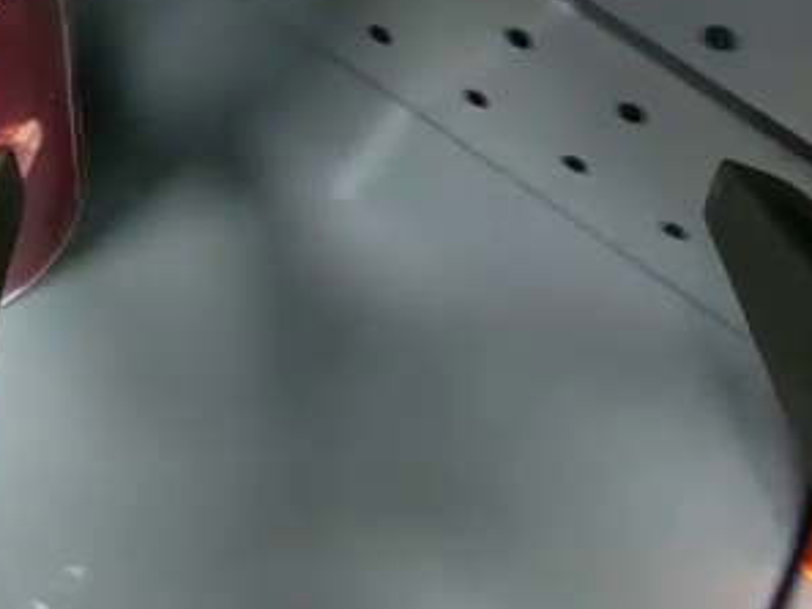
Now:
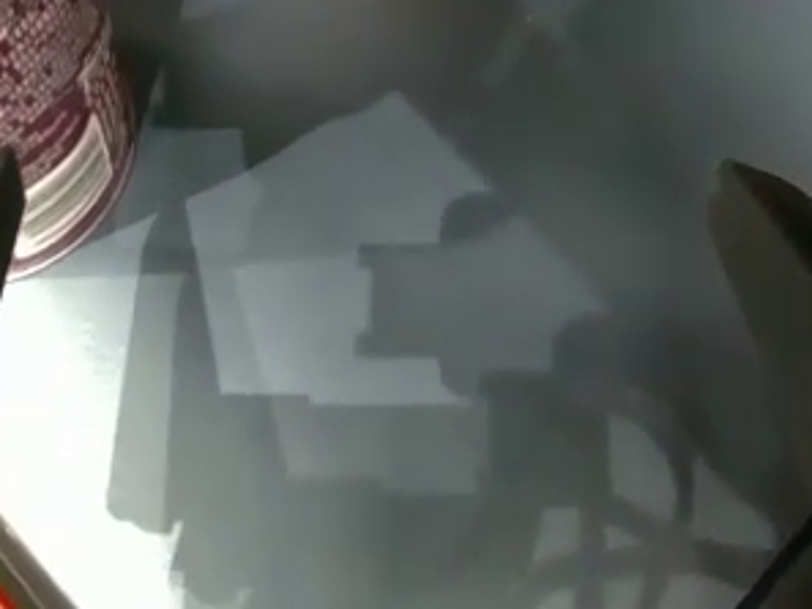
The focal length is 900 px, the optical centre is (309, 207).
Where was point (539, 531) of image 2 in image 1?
out of view
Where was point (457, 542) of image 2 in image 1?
out of view
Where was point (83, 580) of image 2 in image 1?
out of view
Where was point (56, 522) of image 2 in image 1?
out of view
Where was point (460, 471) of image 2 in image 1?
out of view
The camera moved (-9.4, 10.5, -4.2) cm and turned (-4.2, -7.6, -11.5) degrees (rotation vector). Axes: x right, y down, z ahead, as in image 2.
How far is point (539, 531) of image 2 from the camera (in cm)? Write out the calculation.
Match in image 1: out of view, so can't triangulate
Depth by eye ≈ 18.0 cm
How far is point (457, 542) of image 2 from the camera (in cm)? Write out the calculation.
Match in image 1: out of view, so can't triangulate
Depth by eye ≈ 17.8 cm
